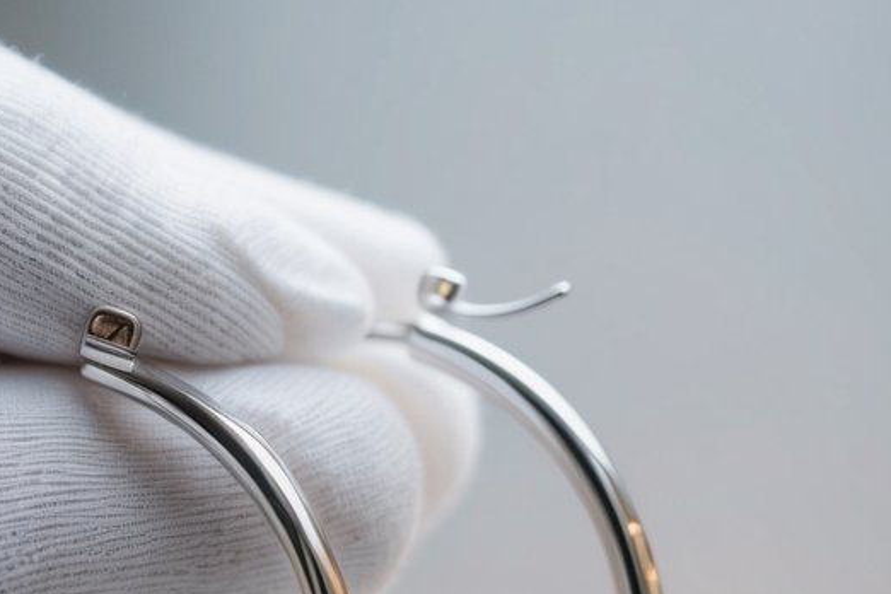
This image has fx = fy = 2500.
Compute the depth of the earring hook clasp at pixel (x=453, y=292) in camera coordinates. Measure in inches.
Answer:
7.1 inches
